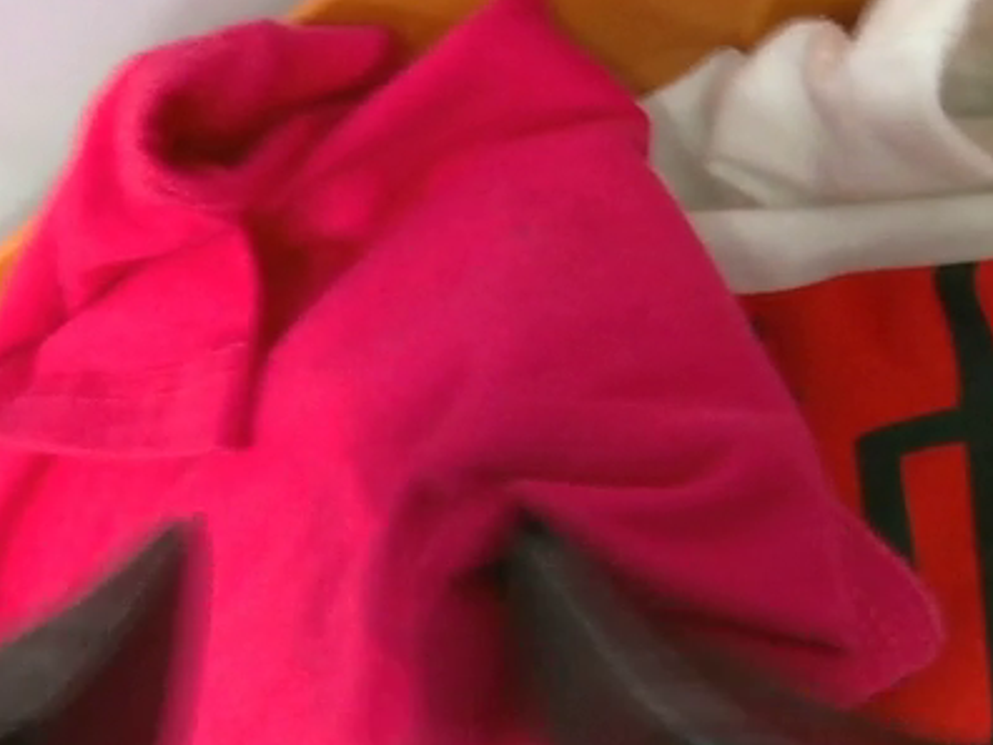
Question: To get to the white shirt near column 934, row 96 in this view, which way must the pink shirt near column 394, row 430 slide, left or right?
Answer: right

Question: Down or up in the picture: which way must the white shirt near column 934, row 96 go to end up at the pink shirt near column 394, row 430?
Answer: down

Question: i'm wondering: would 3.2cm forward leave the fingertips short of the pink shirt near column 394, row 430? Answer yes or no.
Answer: no

